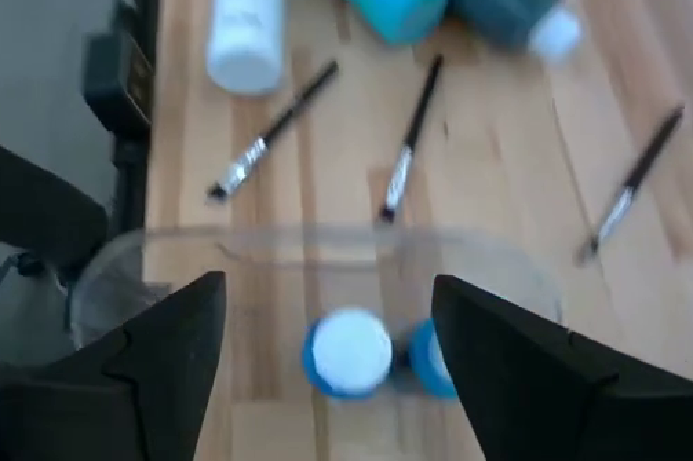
TCP line-up move for the white bottle at [247, 35]:
left 3.6 cm, then up 6.4 cm
horizontal and vertical end effector correction for the white cap at [350, 339]:
right 1.1 cm, then down 3.8 cm
TCP to the white bottle at [247, 35] along tool axis:
19.6 cm
remaining fingertip advance to the white cap at [350, 339]:
3.3 cm
